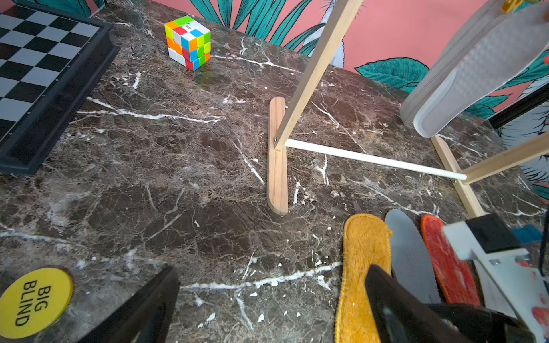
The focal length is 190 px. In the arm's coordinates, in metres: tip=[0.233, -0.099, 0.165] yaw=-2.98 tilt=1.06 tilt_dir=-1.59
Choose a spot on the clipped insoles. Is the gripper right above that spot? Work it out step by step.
Clipped insoles: pixel (475, 68)
Going straight down, the gripper lands at: (229, 287)
Error right in the image ≈ 0.333 m
Error up in the image ≈ 0.275 m
Image right, in the arm's axes = (cos(yaw), sin(yaw)) = (cos(-2.98), sin(-2.98)) = (-0.987, -0.161)
Image up, in the arm's axes = (-sin(yaw), cos(yaw)) = (0.161, -0.987)
Move = error right × image right + error up × image up = 0.333 × (-0.987, -0.161) + 0.275 × (0.161, -0.987) = (-0.284, -0.325) m
Target = tip + move = (0.233, -0.099) + (-0.284, -0.325) = (-0.051, -0.424) m
Length of the move = √((-0.284)² + (-0.325)²) = 0.432 m
Lined up (within 0.02 m)? 0.432 ≥ 0.02, so no
